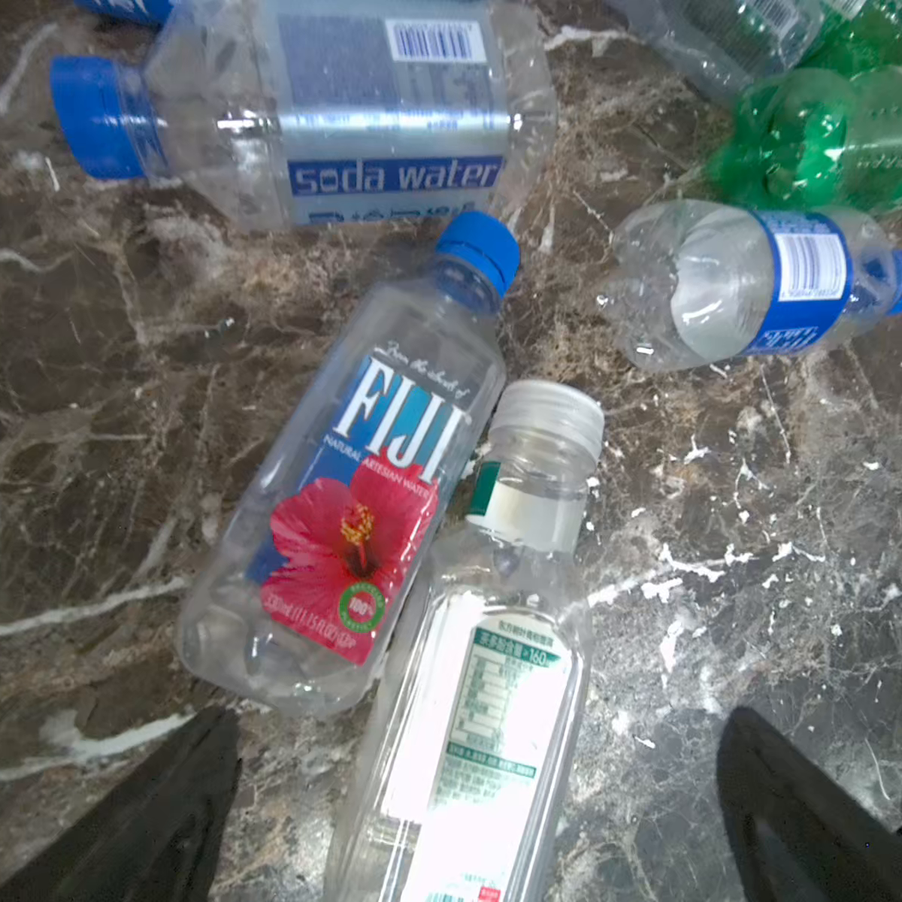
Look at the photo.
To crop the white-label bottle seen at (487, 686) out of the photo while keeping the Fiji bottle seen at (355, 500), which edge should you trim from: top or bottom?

bottom

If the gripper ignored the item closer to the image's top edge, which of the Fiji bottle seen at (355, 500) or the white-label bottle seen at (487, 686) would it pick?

the white-label bottle

